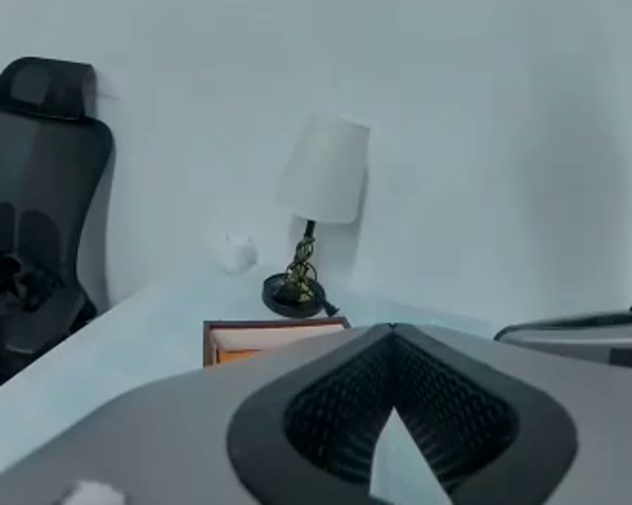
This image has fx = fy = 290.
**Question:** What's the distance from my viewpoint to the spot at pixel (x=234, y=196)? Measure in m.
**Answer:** Its depth is about 0.692 m.

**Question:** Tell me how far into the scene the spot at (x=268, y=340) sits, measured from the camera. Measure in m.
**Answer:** 0.406 m or so.

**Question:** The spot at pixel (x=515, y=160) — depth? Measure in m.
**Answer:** The camera is 0.494 m from the spot at pixel (x=515, y=160).

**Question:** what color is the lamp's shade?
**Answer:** The lampshade is white.

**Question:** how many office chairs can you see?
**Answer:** Just one.

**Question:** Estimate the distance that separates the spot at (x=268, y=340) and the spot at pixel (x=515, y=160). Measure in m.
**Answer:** Roughly 0.587 m.

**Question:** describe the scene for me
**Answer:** A white surface against a plain pale wall holds a tilted table lamp, a crumpled white item and a shallow box with a brown rim. A dark office chair with a headrest is at the left. The grey and black gripper fills much of the foreground.

